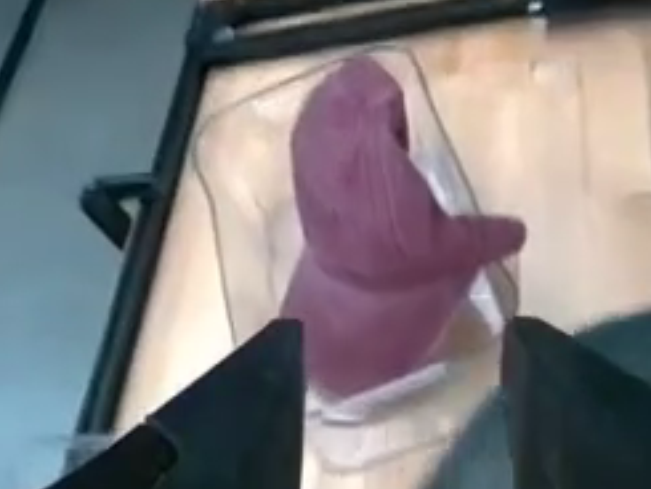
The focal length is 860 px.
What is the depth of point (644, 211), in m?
0.581
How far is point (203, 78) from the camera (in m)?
0.825
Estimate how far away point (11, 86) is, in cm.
252.6
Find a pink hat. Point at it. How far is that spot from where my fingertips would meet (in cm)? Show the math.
Where the fingertips would meet: pixel (409, 363), depth ≈ 11.0 cm
Pink hat: pixel (394, 259), depth ≈ 47.7 cm
Forward = object depth − fingertip depth = 47.7 − 11.0 = 36.7 cm
Right of the fingertips ≈ 2.6 cm
Down from the fingertips ≈ 0.6 cm
Distance = √(forward² + right² + down²) = √(36.7² + 2.6² + 0.6²) = 36.8 cm
